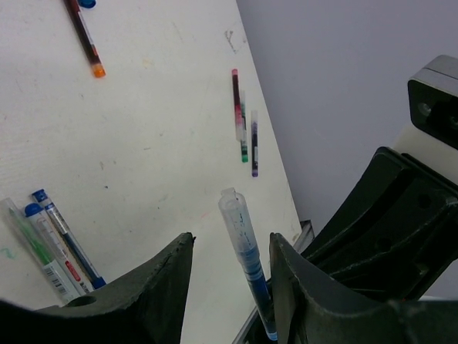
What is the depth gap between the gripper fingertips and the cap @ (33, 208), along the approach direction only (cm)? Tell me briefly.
5.1 centimetres along the approach axis.

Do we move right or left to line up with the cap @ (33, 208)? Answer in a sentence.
I'd say left.

